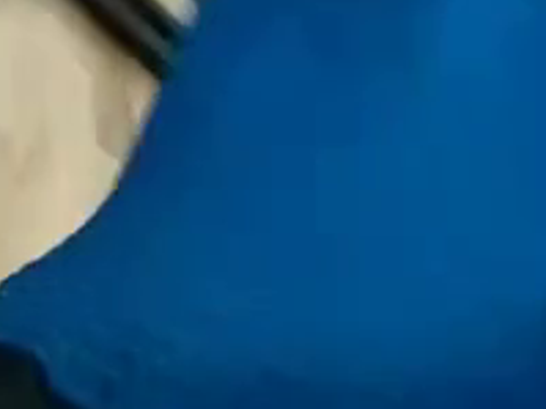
Measured in 3D, the distance from pixel [80, 303] to pixel [160, 6] is 0.68 meters.
Between pixel [80, 303] and pixel [17, 133], the one closer to the camera is pixel [80, 303].
From the look of it, pixel [160, 6] is 0.74 meters from the camera.
Looking through the camera, pixel [69, 130] is about 0.55 meters away.
The estimated depth of pixel [39, 377] from the camera is 0.08 meters.
